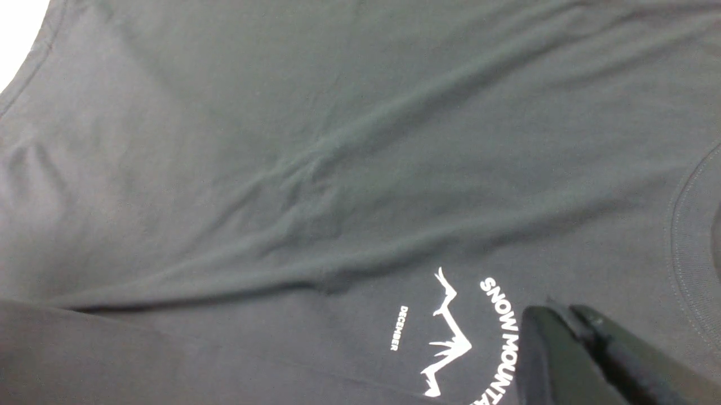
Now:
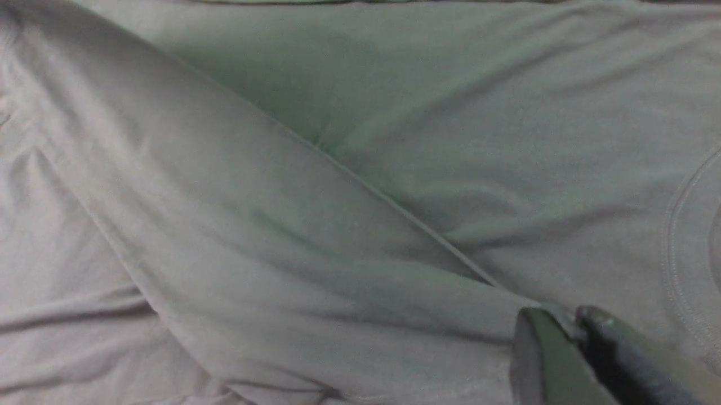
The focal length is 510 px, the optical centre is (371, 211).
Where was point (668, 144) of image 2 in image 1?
[671, 137]
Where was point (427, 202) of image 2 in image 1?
[429, 196]
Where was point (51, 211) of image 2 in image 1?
[49, 206]
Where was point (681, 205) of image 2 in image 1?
[683, 198]
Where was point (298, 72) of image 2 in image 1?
[297, 65]
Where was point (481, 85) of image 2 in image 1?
[482, 77]
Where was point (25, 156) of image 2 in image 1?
[20, 150]
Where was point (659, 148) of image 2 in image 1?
[662, 141]
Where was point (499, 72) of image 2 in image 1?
[500, 64]
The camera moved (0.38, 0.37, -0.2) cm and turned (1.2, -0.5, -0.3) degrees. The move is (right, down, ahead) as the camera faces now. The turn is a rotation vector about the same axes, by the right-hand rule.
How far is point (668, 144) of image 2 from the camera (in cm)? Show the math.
Same point in image 1: (671, 137)
Lens distortion: small
Corrected for the turn = (671, 137) rotated by (-1.2, 0.5, 0.3) degrees = (677, 149)
Disparity in x = 677 − 668 = 9 px, too small to triangulate
Estimated depth ≈ 33.0 cm
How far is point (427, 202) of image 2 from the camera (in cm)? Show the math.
Same point in image 1: (429, 196)
Lens distortion: small
Corrected for the turn = (429, 196) rotated by (-1.2, 0.5, 0.3) degrees = (434, 207)
Disparity in x = 434 − 427 = 7 px, too small to triangulate
Estimated depth ≈ 34.8 cm
